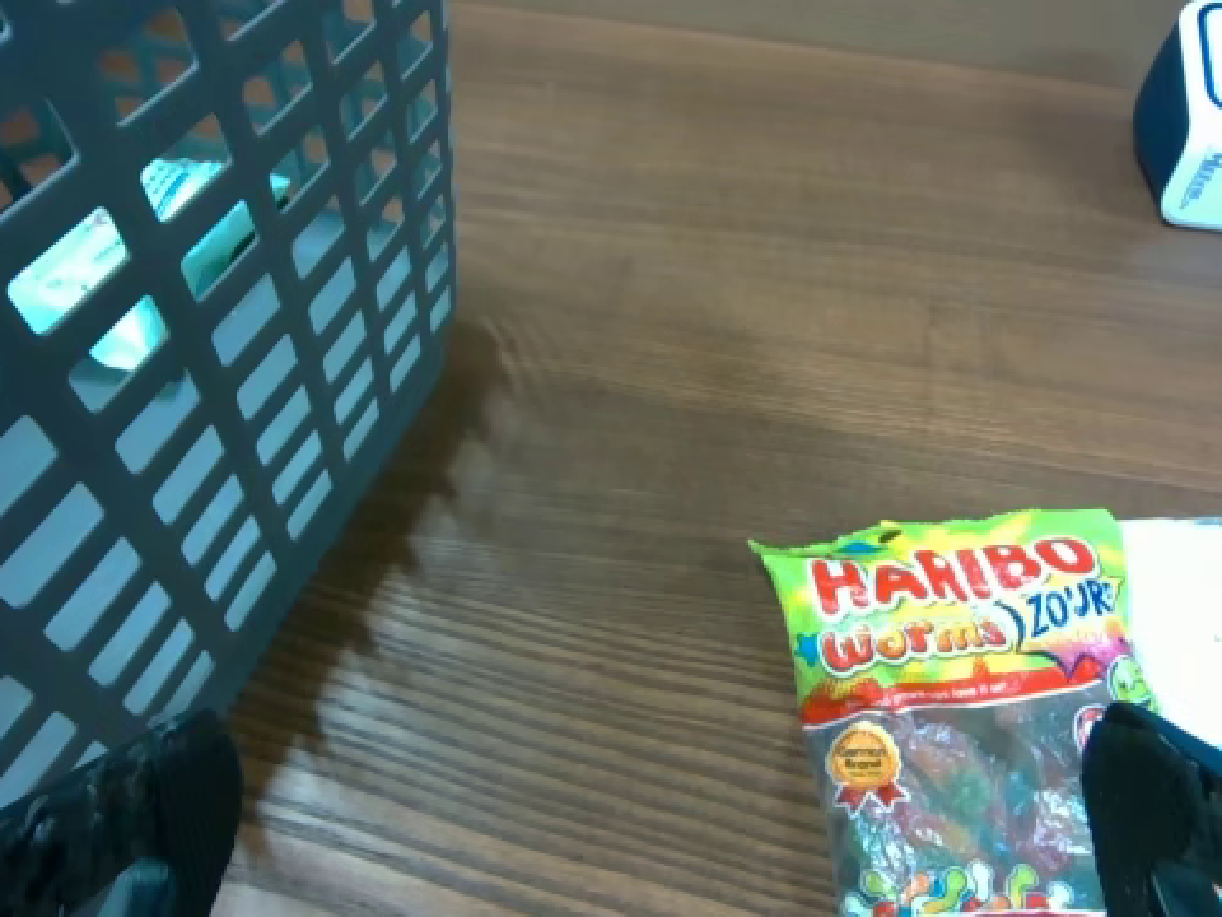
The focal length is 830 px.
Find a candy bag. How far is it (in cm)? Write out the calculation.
Pixel: (966, 666)
Edges: (808, 749), (1146, 691)
Size in pixels = √((1146 - 808)² + (749 - 691)²) = 343 px
Real size ≈ 11.5 cm
Distance = focal length · real size / size in pixels = 830 · 11.5 / 343 = 27.8 cm
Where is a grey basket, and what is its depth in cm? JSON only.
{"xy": [100, 510], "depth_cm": 18.4}
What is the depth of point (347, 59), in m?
0.222
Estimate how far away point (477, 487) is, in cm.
36.4
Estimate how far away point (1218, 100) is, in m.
0.471
